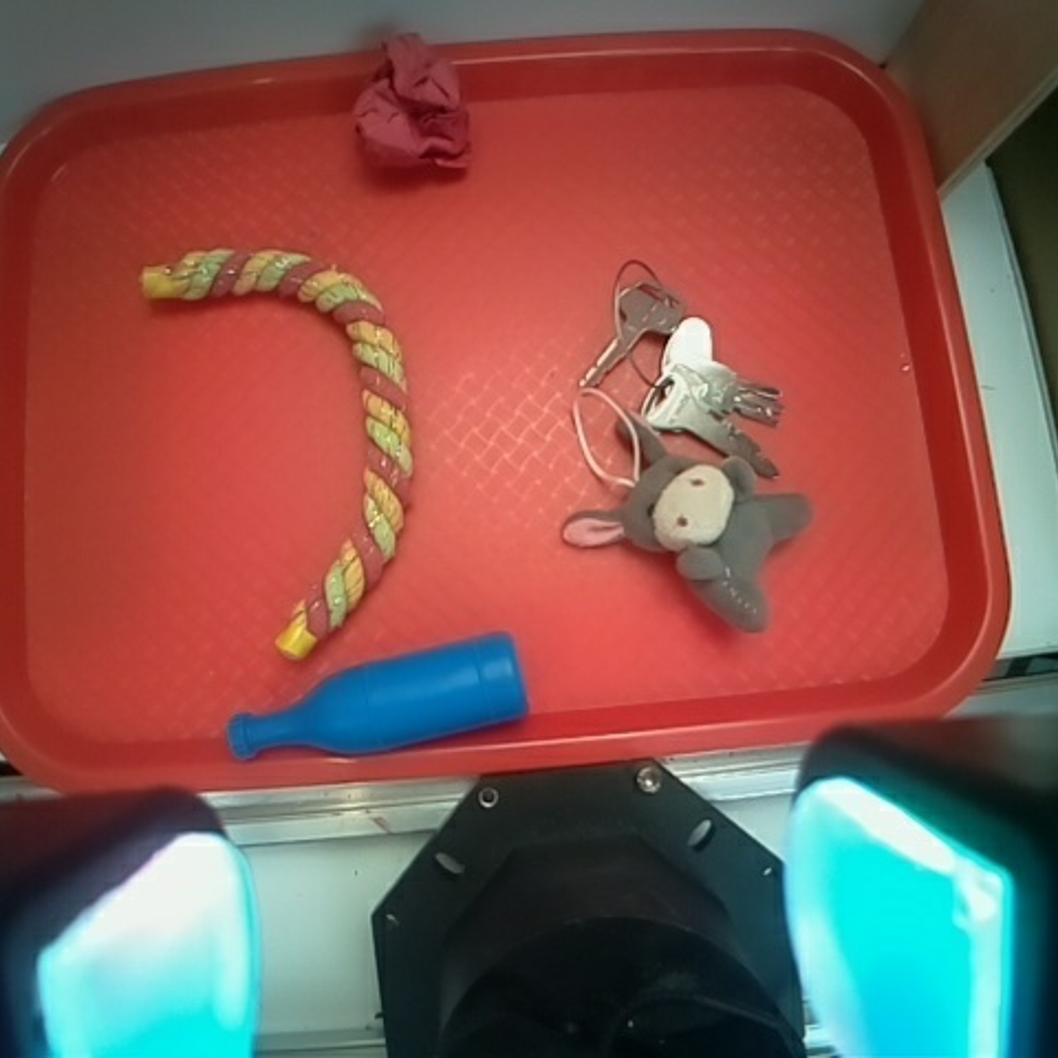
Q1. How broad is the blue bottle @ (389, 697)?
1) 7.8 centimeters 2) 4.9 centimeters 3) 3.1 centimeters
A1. 3

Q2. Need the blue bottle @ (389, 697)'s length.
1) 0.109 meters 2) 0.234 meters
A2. 1

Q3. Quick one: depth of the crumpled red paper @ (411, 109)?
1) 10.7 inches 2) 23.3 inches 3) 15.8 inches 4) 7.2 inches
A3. 1

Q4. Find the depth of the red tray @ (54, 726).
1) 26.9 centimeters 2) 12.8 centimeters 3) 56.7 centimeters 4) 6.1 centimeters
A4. 1

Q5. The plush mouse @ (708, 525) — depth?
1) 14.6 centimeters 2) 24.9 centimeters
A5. 2

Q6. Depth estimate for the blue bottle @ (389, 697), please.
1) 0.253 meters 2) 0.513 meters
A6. 1

